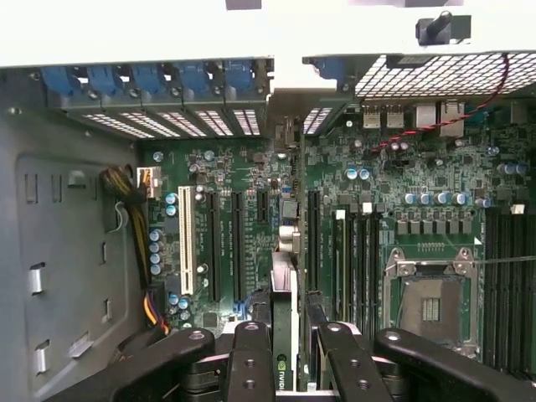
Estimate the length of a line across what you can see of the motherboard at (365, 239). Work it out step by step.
True size ≈ 30.5 cm
Opposite edges: (151, 239), (528, 239)
Apparent size = 528 - 151 = 377 px
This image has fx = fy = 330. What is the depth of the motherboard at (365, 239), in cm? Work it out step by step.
Distance = focal length × true size / apparent size = 330 × 30.5 / 377 = 26.7 cm
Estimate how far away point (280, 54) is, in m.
0.116
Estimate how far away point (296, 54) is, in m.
0.116
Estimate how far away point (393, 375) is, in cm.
9.4
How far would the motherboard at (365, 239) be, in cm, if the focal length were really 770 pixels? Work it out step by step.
Distance = focal length × true size / apparent size = 770 × 30.5 / 377 = 62.3 cm
